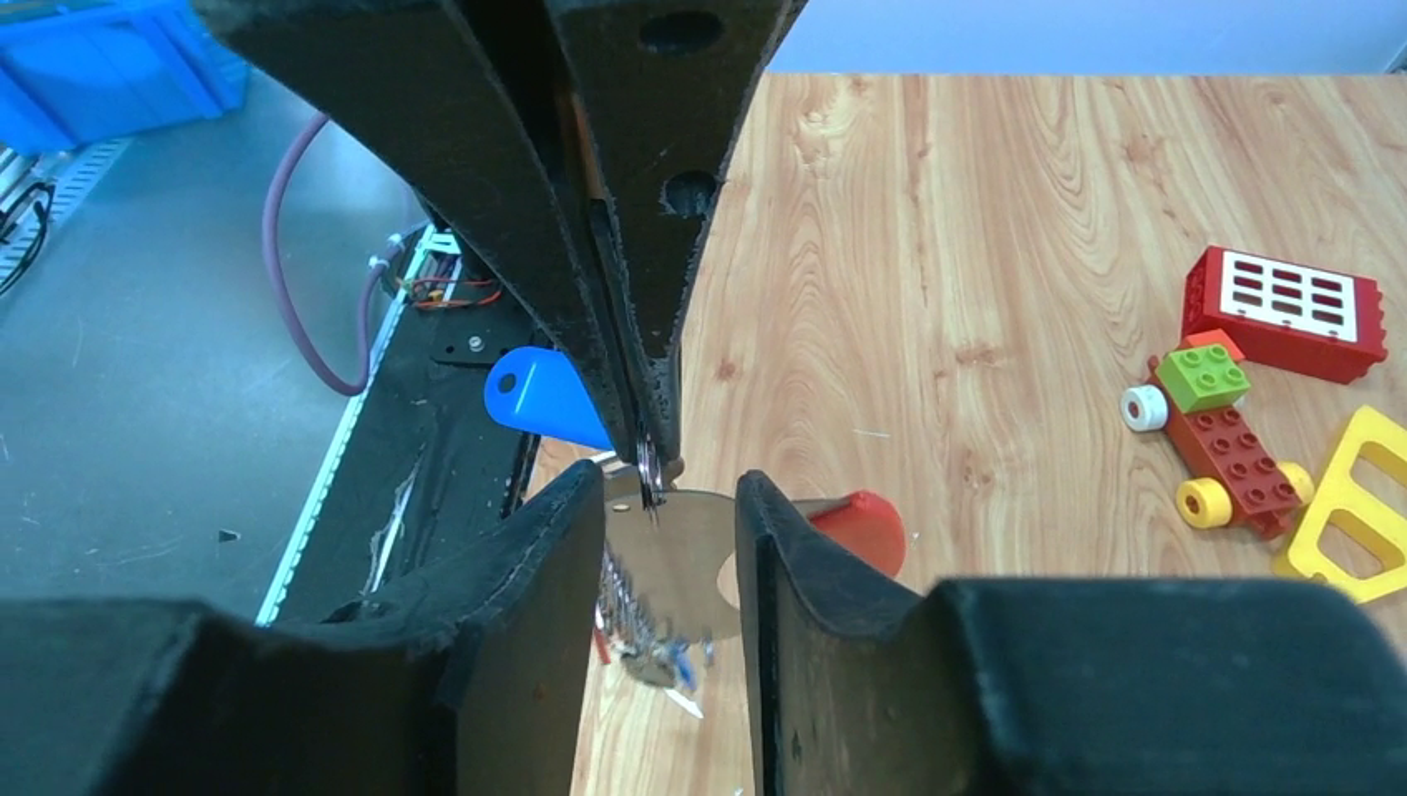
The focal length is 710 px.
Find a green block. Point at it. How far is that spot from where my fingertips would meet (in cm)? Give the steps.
Where the fingertips would meet: pixel (667, 480), depth ≈ 14.9 cm
Green block: pixel (1198, 373), depth ≈ 40.0 cm
Ahead = object depth - fingertip depth = 40.0 - 14.9 = 25.1 cm
Right of the fingertips ≈ 29.1 cm
Down from the fingertips ≈ -2.9 cm
Distance = √(ahead² + right² + down²) = √(25.1² + 29.1² + (-2.9)²) = 38.5 cm
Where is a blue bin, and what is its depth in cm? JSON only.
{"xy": [115, 67], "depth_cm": 63.6}
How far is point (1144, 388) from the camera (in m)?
0.43
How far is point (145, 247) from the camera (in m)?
0.59
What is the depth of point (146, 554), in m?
0.44
